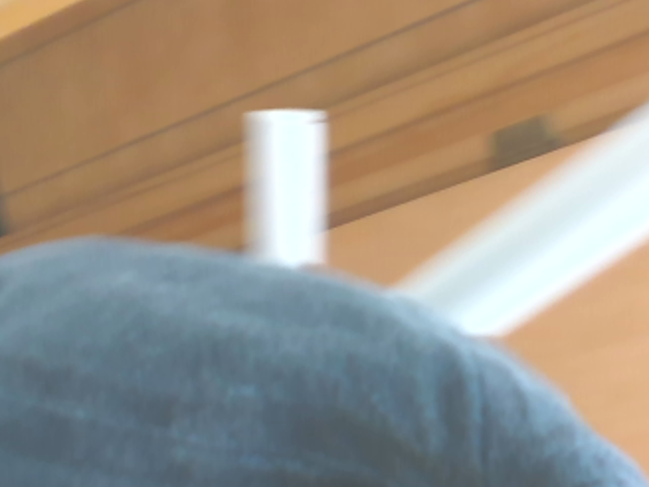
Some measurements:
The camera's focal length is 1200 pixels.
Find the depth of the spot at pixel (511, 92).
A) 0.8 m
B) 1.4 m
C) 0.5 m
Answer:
B
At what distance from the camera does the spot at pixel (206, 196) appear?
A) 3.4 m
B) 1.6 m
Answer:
B
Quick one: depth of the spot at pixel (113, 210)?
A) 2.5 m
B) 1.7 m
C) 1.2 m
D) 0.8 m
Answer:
B
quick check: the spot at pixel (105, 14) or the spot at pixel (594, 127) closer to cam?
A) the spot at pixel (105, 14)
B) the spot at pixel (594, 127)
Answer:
B
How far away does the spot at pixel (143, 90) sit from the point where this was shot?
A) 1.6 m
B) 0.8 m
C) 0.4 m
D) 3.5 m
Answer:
A
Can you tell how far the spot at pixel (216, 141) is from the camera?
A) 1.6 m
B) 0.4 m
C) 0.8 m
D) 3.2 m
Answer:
A
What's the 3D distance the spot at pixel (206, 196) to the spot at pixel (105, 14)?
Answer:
0.3 m.
